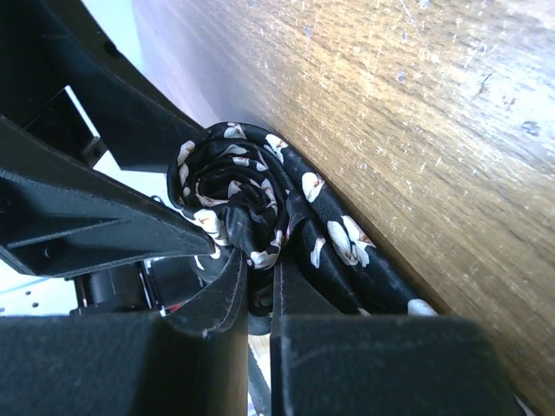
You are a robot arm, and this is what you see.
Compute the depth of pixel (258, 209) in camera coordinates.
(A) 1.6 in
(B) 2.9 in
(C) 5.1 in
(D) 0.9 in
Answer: (C)
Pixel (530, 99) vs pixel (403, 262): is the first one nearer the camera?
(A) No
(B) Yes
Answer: (B)
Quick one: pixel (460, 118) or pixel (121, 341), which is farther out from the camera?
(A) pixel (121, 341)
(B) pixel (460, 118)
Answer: (B)
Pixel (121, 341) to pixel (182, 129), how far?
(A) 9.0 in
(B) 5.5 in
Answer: (B)
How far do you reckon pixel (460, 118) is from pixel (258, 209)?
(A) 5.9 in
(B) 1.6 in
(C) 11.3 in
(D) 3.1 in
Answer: (D)
